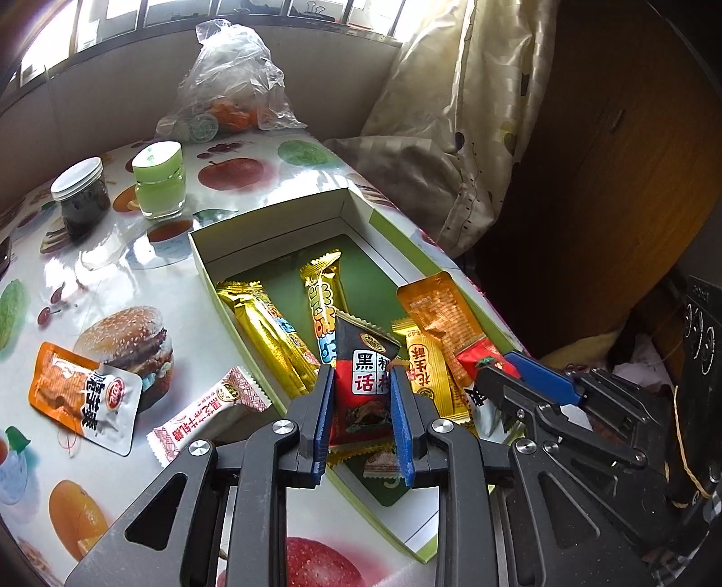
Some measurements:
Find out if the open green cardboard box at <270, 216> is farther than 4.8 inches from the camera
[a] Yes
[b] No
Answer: [a]
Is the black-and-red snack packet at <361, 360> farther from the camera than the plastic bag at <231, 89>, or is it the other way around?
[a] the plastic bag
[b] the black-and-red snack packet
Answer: [a]
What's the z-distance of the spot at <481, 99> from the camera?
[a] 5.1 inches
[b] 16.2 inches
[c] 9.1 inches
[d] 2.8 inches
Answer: [b]
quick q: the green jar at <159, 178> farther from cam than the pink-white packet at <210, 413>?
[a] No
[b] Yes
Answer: [b]
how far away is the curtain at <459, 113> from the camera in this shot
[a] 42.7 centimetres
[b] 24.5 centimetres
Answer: [a]
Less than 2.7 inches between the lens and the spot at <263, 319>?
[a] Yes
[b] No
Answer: [b]
